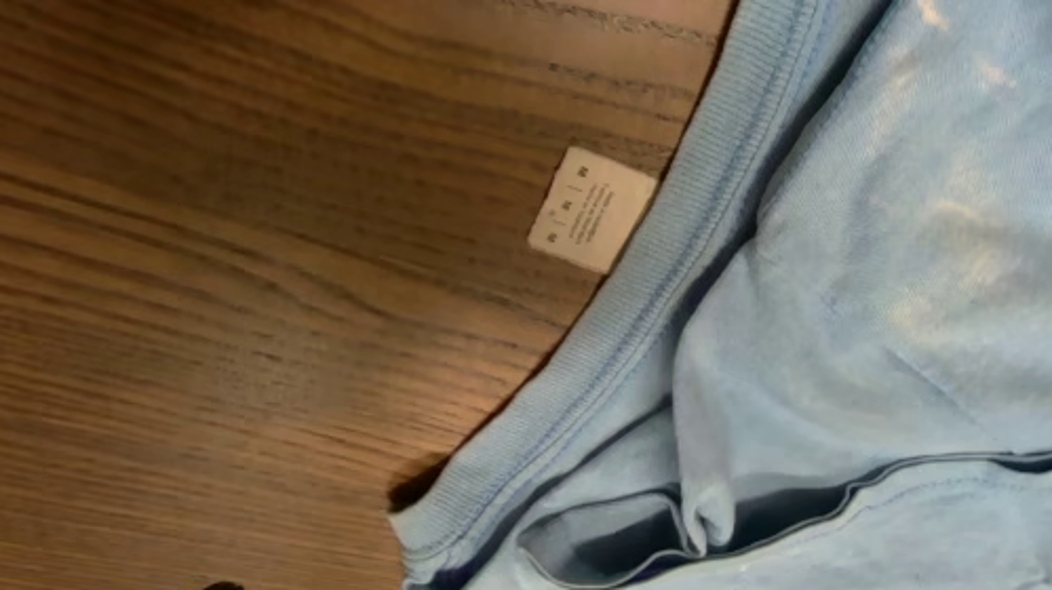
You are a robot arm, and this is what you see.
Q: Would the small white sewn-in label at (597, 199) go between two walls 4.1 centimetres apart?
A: Yes
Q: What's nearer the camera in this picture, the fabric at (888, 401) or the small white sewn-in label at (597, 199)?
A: The small white sewn-in label
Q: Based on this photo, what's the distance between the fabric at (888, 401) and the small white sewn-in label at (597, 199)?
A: 10.2 centimetres
